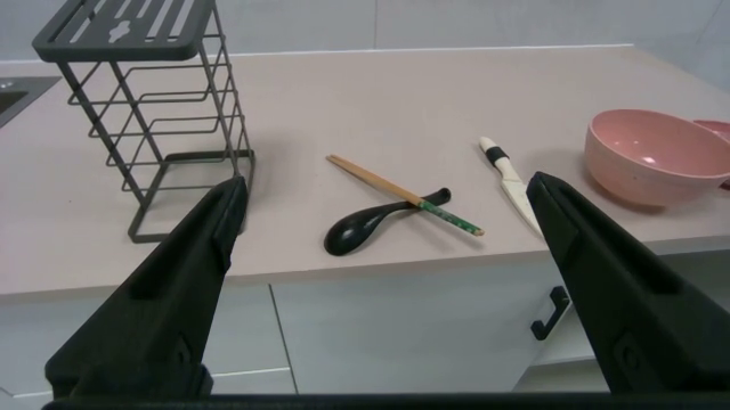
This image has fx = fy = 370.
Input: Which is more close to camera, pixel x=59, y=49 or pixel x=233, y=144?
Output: pixel x=59, y=49
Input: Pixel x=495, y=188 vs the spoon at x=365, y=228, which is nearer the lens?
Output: spoon at x=365, y=228
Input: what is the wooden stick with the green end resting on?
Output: the handle of the black spoon
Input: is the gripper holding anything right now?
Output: no, it's empty
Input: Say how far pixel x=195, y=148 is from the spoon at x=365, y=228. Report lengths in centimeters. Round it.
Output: 29
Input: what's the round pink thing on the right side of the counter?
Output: it's a pink bowl.
